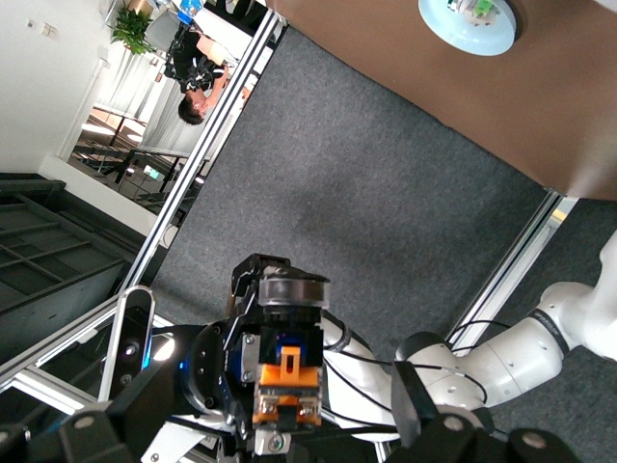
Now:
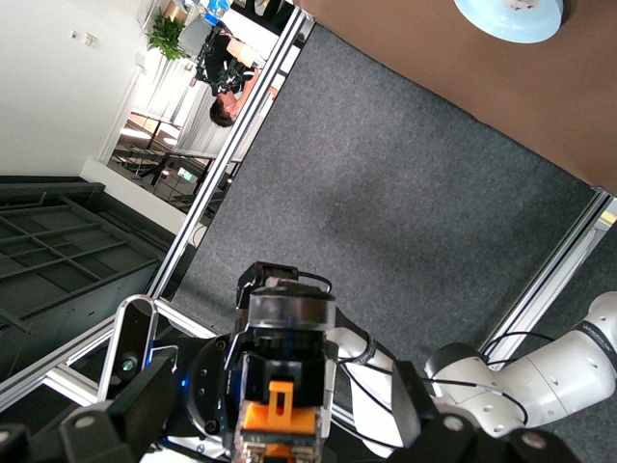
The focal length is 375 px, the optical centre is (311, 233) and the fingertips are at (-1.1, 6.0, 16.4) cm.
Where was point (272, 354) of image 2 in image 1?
[280, 326]
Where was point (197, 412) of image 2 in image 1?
[197, 389]
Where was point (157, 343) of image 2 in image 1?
[155, 331]
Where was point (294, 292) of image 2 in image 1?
[296, 276]
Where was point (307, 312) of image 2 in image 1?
[308, 291]
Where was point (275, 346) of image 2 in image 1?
[283, 320]
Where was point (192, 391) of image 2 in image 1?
[192, 371]
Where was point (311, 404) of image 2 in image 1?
[314, 364]
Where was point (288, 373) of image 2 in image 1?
[295, 341]
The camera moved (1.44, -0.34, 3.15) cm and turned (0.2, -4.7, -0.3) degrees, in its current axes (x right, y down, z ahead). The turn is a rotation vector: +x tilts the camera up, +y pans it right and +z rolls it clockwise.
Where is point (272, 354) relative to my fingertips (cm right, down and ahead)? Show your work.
Same point in image 1: (280, 326)
Lens distortion: small
Corrected for the turn = (280, 326) rotated by (-0.2, 4.7, 0.3) degrees = (310, 327)
Parallax in x = 310 - 272 = 38 px
Pixels from centre = 310 - 311 = -1 px
Depth = (focal length · move right - pixels from centre · move ahead) / parallax = (375 · 1.44 - (-1) · 3.15) / 38 = (540 - (-3.15)) / 38 = 543.15 / 38 = 14.3 cm
Right of the camera = (x - centre x) · depth / focal length = (272 - 311) · 14.3 / 375 = -1.5 cm
Down from the camera = (y - centre y) · depth / focal length = (354 - 233) · 14.3 / 375 = 4.6 cm
Offset = (right, down, depth) - fingertips = (-1.5, 4.6, 14.3) - (-1.1, 6.0, 16.4) = (-0.4, -1.4, -2.1) cm
Between the fingers? maybe
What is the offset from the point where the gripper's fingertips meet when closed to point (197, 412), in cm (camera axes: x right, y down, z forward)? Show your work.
Same point in image 1: (197, 389)
Lens distortion: small
Corrected for the turn = (197, 389) rotated by (-0.2, 4.7, 0.3) degrees = (229, 387)
Parallax in x = 229 - 197 = 32 px
Pixels from centre = 229 - 311 = -82 px
Depth = (focal length · move right - pixels from centre · move ahead) / parallax = (375 · 1.44 - (-82) · 3.15) / 32 = (540 - (-258.3)) / 32 = 798.3 / 32 = 24.9 cm
Right of the camera ≈ -7.7 cm
Down from the camera ≈ 12.0 cm
Offset = (right, down, depth) - fingertips = (-7.7, 12.0, 24.9) - (-1.1, 6.0, 16.4) = (-6.6, 6.0, 8.5) cm
Between the fingers? no
